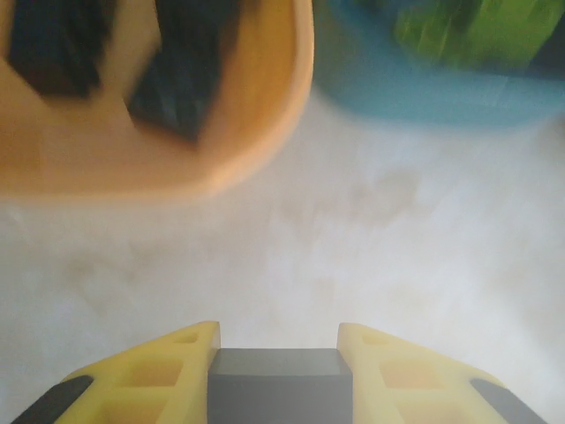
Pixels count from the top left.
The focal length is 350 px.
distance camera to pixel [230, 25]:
6 inches
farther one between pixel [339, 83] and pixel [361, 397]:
pixel [339, 83]
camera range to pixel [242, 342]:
6 inches
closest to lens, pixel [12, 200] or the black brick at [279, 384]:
the black brick at [279, 384]
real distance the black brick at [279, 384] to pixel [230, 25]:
5 inches
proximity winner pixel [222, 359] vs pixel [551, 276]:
pixel [222, 359]
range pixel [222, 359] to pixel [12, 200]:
5 inches
